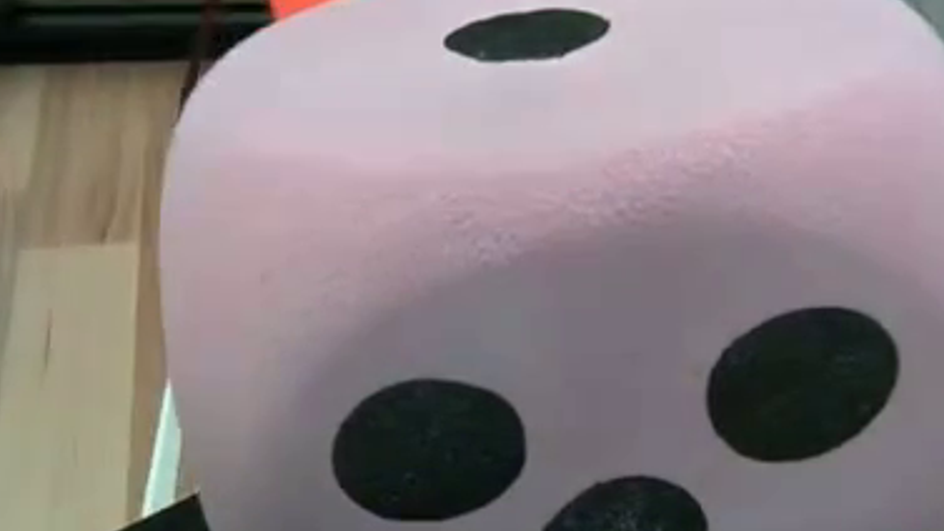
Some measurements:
> What left/right and up/down correction puts the pink die at pixel x=589, y=244 dead ahead of the jaws?
A: left 0.006 metres, then down 0.043 metres
B: left 0.006 metres, then up 0.043 metres
B
